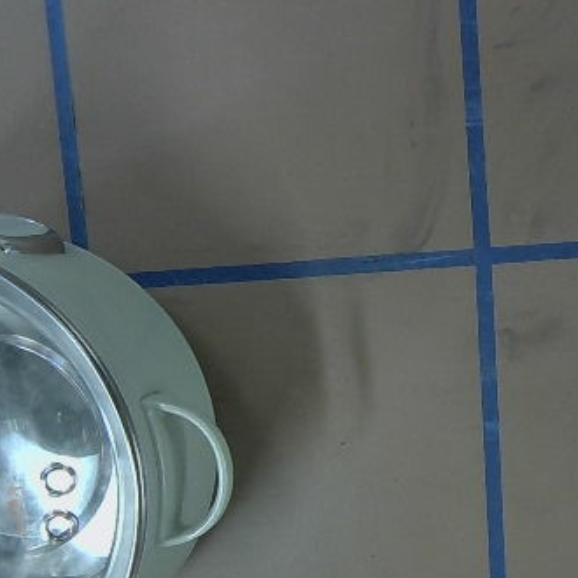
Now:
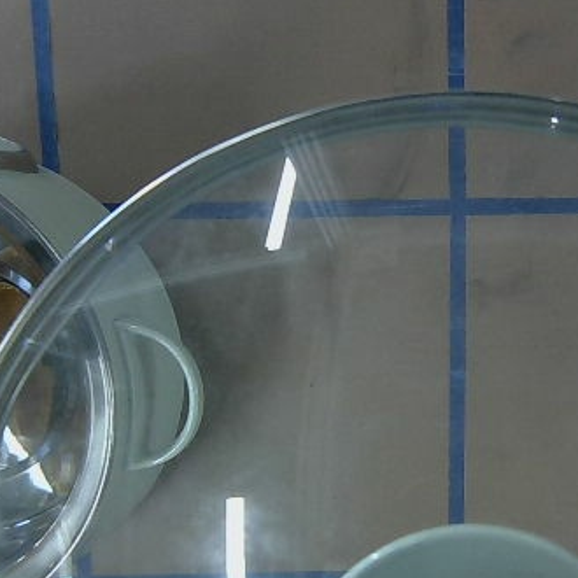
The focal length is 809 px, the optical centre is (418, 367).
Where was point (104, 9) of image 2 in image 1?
[124, 84]
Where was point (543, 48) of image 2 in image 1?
[562, 92]
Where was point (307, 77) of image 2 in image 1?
[325, 138]
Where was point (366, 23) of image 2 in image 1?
[382, 80]
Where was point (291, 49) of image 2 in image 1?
[308, 111]
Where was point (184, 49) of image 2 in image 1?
[203, 118]
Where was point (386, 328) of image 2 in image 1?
[416, 383]
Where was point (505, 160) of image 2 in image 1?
[528, 208]
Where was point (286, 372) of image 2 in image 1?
[317, 432]
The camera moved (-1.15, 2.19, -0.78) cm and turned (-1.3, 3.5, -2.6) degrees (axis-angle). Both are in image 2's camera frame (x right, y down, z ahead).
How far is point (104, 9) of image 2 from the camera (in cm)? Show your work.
Match in image 1: (124, 84)
Lens distortion: small
Corrected for the turn = (124, 84) rotated by (1.3, -3.5, 2.6) degrees = (78, 41)
Shift in y = 41 - 9 = 32 px
Pixels from centre = 41 - 367 = -326 px
Depth = (focal length * move down - pixels from centre * move ahead) / shift = (809 * 2.19 - (-326) * (-0.78)) / 32 = (1771.71 - 254.28) / 32 = 1517.43 / 32 = 47.4 cm
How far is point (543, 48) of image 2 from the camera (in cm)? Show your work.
Match in image 1: (562, 92)
Lens distortion: small
Corrected for the turn = (562, 92) rotated by (1.3, -3.5, 2.6) degrees = (525, 80)
Shift in y = 80 - 48 = 32 px
Pixels from centre = 80 - 367 = -287 px
Depth = (focal length * move down - pixels from centre * move ahead) / shift = (809 * 2.19 - (-287) * (-0.78)) / 32 = (1771.71 - 223.86) / 32 = 1547.85 / 32 = 48.4 cm
